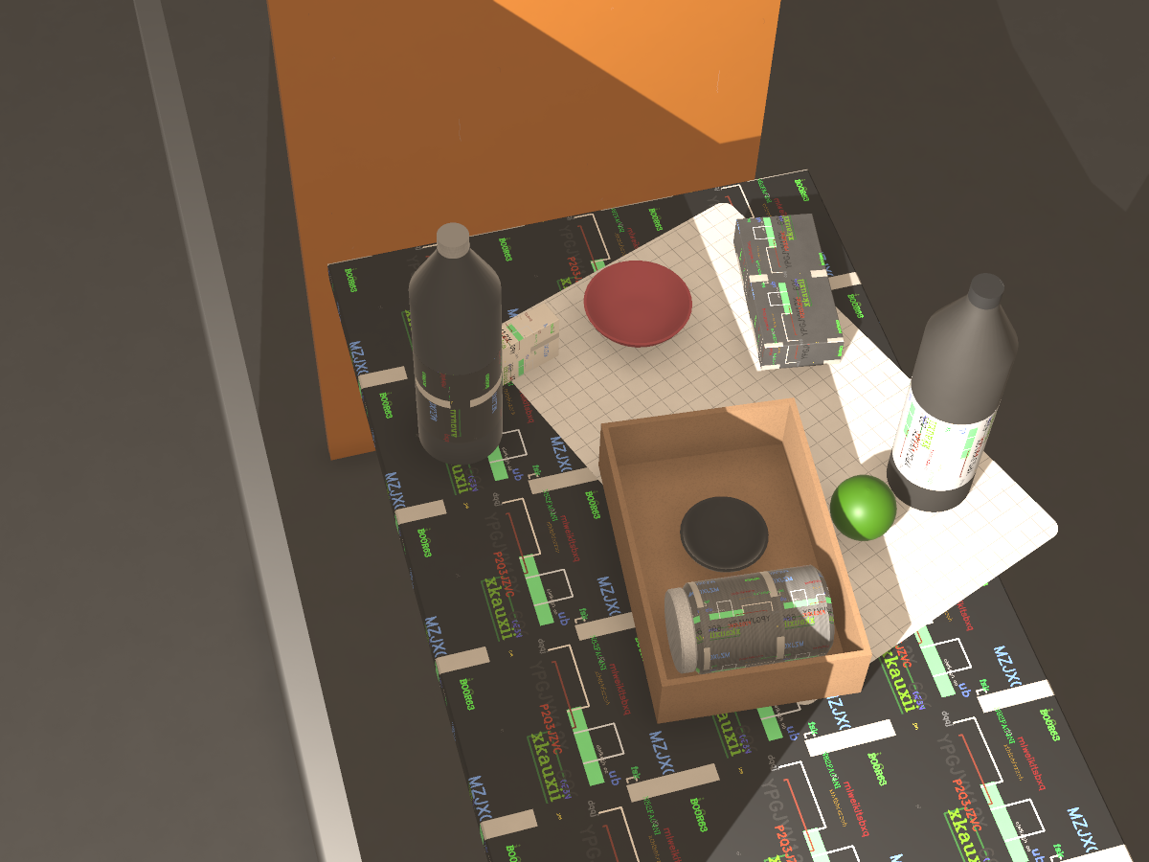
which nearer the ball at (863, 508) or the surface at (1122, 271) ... the ball at (863, 508)
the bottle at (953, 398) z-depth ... 1.85 m
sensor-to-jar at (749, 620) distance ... 1.83 m
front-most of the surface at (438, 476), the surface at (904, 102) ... the surface at (438, 476)
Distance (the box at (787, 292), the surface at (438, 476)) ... 0.43 m
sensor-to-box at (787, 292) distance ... 2.12 m
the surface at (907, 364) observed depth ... 2.89 m
